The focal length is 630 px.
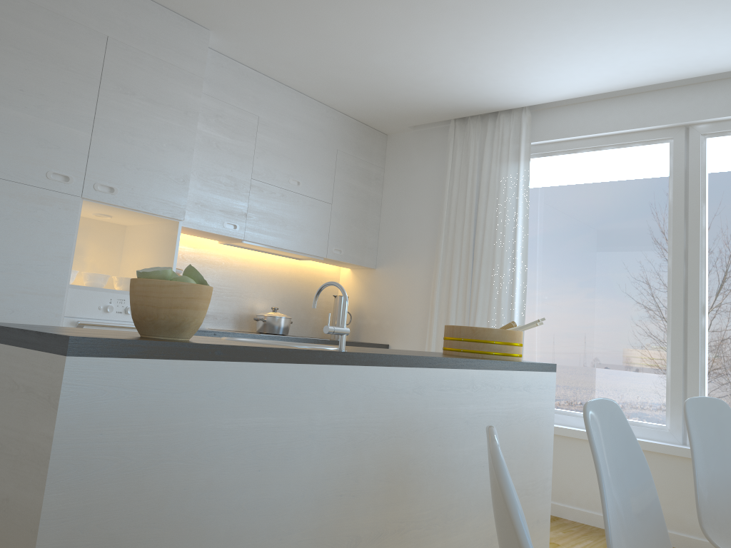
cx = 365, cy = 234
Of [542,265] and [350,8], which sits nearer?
[350,8]

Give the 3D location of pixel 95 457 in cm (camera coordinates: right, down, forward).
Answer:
(-55, 45, 128)

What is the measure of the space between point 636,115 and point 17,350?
12.5 feet

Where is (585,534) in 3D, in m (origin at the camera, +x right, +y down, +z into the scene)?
(1.26, 1.71, 3.60)

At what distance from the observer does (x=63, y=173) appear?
120 inches

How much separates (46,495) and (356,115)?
13.3ft

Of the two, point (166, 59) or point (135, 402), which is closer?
point (135, 402)

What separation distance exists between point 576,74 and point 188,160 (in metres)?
2.40

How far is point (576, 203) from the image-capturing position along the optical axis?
4316 mm

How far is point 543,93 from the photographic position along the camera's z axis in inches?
166

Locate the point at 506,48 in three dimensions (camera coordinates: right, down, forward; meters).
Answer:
(0.81, -1.07, 3.65)

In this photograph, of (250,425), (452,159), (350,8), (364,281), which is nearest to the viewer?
(250,425)

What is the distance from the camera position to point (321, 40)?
148 inches

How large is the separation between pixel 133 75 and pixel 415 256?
251 cm

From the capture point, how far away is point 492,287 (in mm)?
4384

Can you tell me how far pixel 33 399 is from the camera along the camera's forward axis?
1298 mm

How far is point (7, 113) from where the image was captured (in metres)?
2.86

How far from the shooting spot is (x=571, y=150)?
14.4 feet

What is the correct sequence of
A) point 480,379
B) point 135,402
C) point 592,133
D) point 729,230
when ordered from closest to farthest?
point 135,402, point 480,379, point 729,230, point 592,133

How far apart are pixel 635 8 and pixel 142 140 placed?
2610 millimetres

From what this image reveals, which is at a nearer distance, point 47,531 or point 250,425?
point 47,531

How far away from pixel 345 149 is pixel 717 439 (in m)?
3.42

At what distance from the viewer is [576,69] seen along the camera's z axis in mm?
3831
